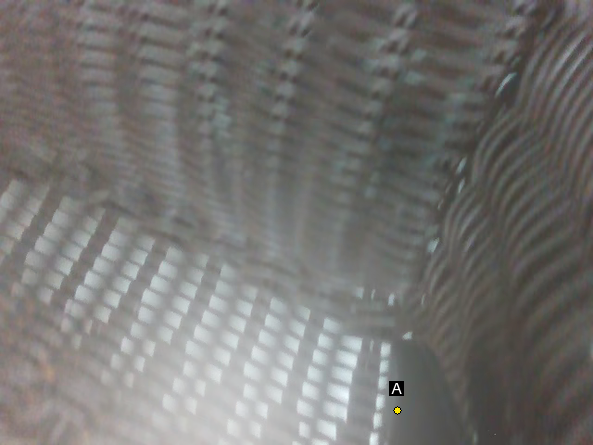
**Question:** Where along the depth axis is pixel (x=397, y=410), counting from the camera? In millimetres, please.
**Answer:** 94

